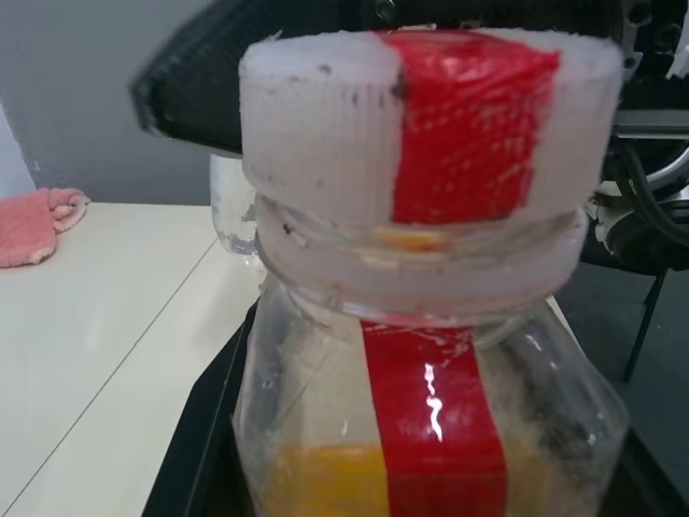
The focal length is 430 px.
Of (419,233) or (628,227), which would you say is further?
(628,227)

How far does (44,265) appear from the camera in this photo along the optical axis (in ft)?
1.629

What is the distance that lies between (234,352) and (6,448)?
1.032ft

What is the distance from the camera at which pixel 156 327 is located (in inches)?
15.47

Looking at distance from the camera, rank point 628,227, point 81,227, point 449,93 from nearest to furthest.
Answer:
point 449,93 < point 628,227 < point 81,227

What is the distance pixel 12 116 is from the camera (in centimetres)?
67.4

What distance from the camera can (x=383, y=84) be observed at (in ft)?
0.174

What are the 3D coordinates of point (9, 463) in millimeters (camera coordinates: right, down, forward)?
(-220, 132, 272)

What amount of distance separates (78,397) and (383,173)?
13.91 inches

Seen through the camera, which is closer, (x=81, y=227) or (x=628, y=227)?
(x=628, y=227)

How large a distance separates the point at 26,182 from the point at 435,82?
870 mm

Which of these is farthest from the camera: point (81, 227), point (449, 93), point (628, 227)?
point (81, 227)

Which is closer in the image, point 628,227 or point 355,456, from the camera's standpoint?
point 355,456

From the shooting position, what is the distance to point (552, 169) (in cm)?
6.0

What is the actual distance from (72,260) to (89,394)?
24.9cm

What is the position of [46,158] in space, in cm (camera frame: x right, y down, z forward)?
(-51.1, -17.5, 71.2)

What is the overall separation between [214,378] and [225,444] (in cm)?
1.2

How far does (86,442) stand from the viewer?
0.937ft

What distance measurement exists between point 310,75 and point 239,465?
0.186 feet

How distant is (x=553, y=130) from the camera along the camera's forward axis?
0.186 feet

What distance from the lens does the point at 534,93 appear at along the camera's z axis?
53 mm

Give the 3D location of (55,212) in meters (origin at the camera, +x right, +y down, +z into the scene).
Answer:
(-0.414, -0.069, 0.594)

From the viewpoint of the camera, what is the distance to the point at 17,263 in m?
0.494
